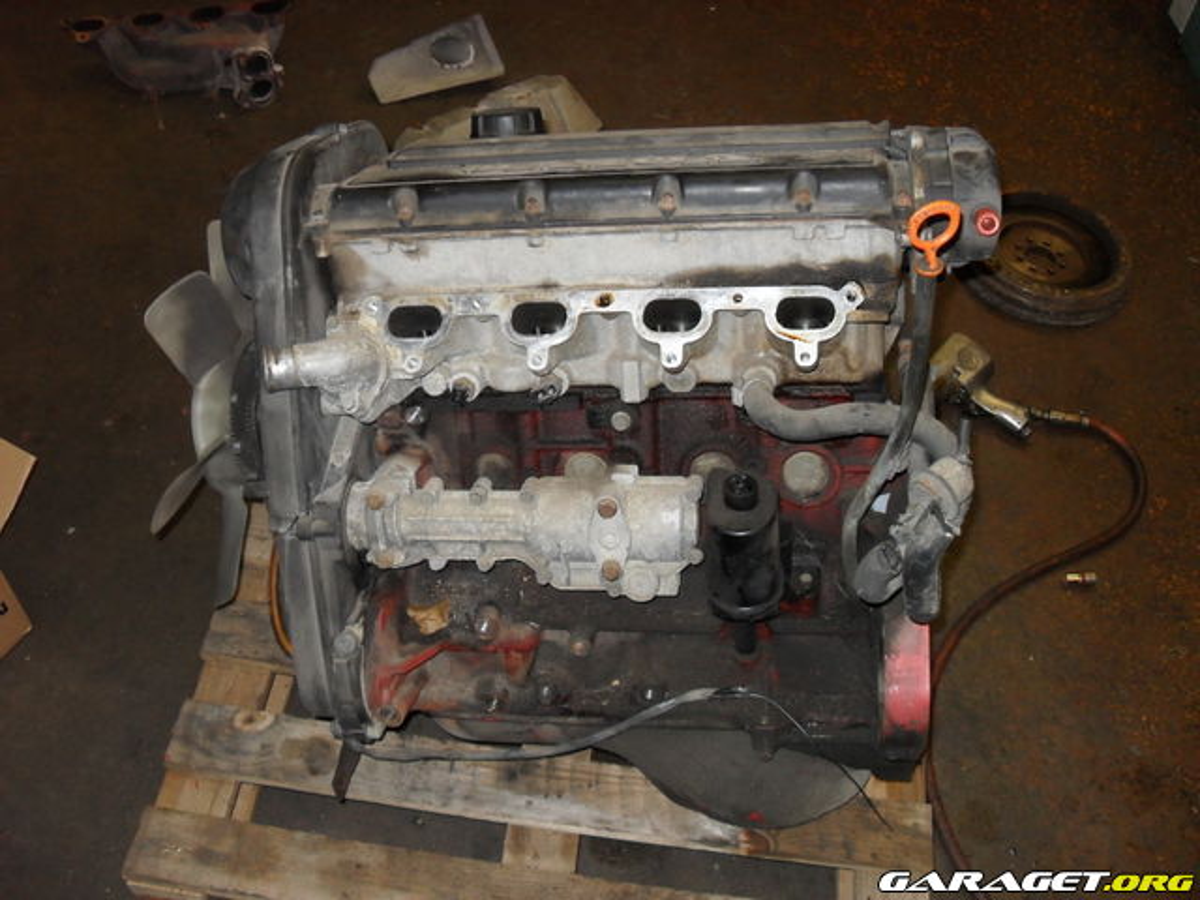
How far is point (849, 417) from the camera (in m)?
0.95
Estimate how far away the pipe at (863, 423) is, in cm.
98.5
